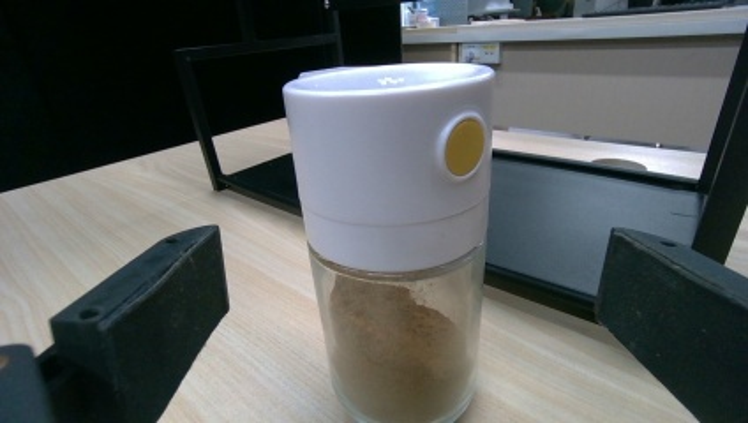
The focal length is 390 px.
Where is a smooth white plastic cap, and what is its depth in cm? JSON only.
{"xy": [390, 122], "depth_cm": 9.9}
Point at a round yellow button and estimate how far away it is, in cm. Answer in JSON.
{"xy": [463, 152], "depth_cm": 10.6}
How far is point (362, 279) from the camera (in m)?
0.124
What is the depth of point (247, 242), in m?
0.321
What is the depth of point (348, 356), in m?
0.144
